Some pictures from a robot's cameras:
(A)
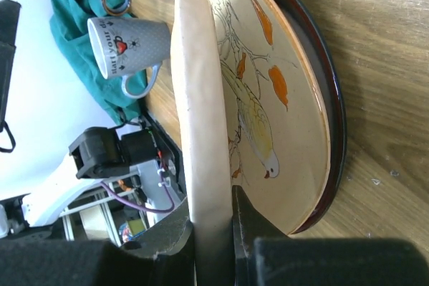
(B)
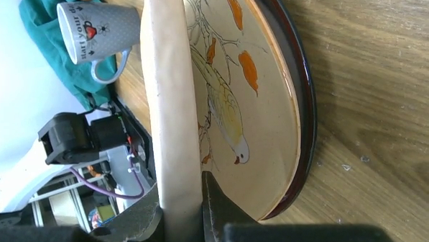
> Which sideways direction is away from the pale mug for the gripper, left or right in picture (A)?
right
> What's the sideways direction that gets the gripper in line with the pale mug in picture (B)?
left
